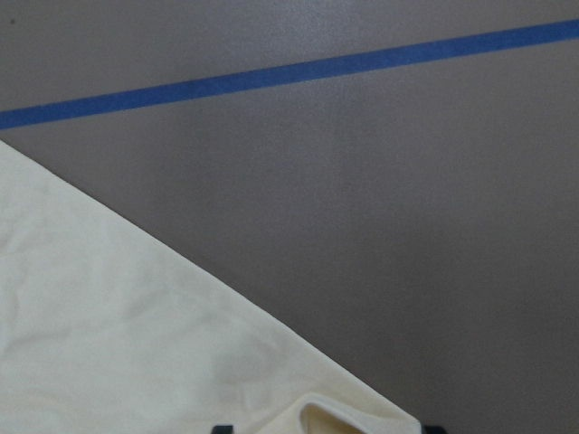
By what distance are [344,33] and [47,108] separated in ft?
0.53

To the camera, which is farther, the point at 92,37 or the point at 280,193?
the point at 92,37

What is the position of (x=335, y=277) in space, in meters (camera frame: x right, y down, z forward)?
(0.021, 0.029, 0.198)

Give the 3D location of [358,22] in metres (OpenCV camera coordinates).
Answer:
(0.035, -0.100, 0.216)

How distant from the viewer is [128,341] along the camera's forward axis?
199 mm

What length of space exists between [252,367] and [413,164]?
0.12 meters

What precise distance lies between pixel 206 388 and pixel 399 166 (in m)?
0.14

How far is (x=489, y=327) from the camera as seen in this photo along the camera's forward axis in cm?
18.9

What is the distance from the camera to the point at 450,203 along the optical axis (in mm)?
199

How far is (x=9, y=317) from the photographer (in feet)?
0.67

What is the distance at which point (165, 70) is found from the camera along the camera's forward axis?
0.22m

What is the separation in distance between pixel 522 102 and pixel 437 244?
0.08 m

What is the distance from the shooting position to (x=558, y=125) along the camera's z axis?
0.20 metres

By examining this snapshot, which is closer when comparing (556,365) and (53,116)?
(556,365)

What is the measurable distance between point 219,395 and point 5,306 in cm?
11.6

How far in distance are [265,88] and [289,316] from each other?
0.376 feet

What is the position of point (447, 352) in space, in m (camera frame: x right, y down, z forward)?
(0.071, 0.062, 0.189)

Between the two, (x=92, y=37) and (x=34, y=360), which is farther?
(x=92, y=37)

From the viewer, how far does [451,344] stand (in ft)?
0.62

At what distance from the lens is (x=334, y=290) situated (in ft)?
0.65

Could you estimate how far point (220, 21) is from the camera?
22.2 cm
